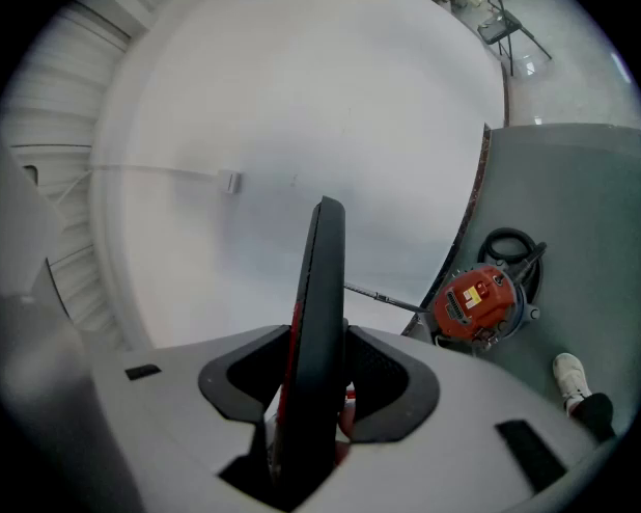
Compute the depth of point (206,228) in camera coordinates.
[A] 1076 millimetres
[B] 623 millimetres
B
Compute the depth of point (239,217) in camera coordinates.
[A] 324 millimetres
[B] 621 millimetres
B
Compute the depth of point (194,163) in camera coordinates.
[A] 735 millimetres
[B] 504 millimetres
[C] 1072 millimetres
[D] 346 millimetres
B
Compute the depth of point (260,248) in camera coordinates.
[A] 1289 millimetres
[B] 684 millimetres
[C] 364 millimetres
B
Compute the depth of point (418,122) in camera coordinates.
[A] 3818 millimetres
[B] 510 millimetres
[C] 998 millimetres
[D] 1951 millimetres
B
Compute the depth of point (200,280) in camera coordinates.
[A] 1462 millimetres
[B] 356 millimetres
[C] 176 millimetres
[D] 722 millimetres
D
How far from the camera would you say point (399,304) is?
[A] 702 millimetres
[B] 343 millimetres
[C] 1436 millimetres
A
